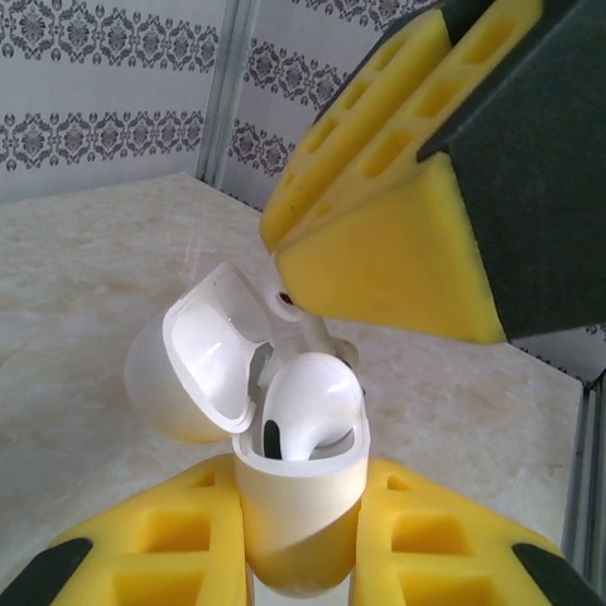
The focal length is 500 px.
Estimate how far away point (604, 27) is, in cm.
6.3
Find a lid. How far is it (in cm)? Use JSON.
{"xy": [186, 378], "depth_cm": 6.7}
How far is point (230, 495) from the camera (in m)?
0.073
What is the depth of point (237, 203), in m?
0.828
